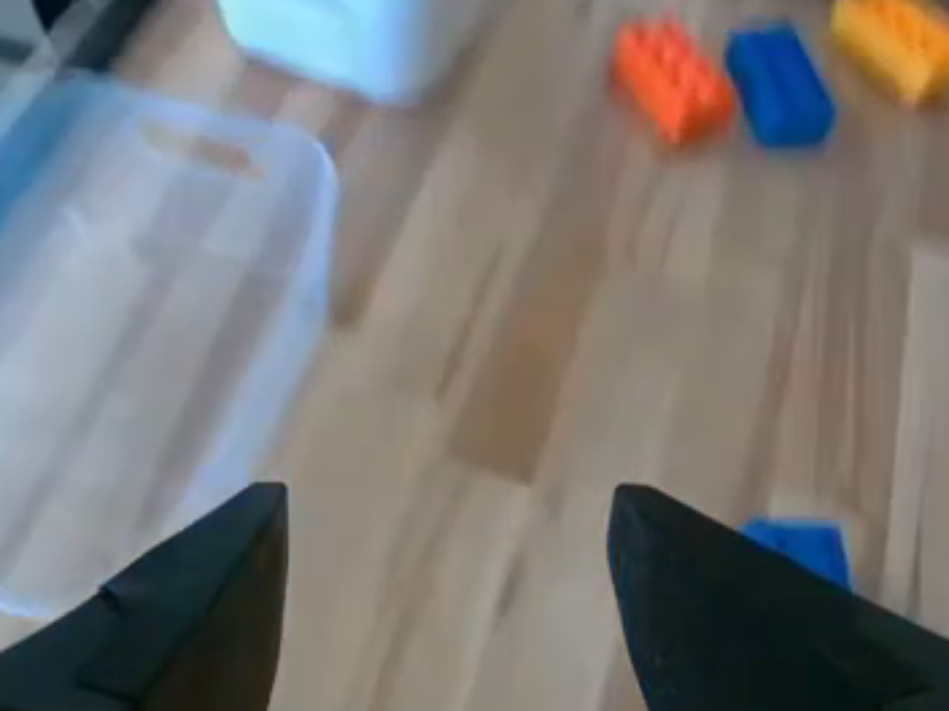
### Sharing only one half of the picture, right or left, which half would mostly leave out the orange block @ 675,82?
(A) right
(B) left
(B)

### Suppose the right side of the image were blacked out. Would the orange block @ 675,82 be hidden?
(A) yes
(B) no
(A)

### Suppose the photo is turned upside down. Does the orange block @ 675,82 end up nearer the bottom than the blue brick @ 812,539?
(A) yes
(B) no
(A)

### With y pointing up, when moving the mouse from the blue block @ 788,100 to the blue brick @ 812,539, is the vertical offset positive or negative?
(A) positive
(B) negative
(B)

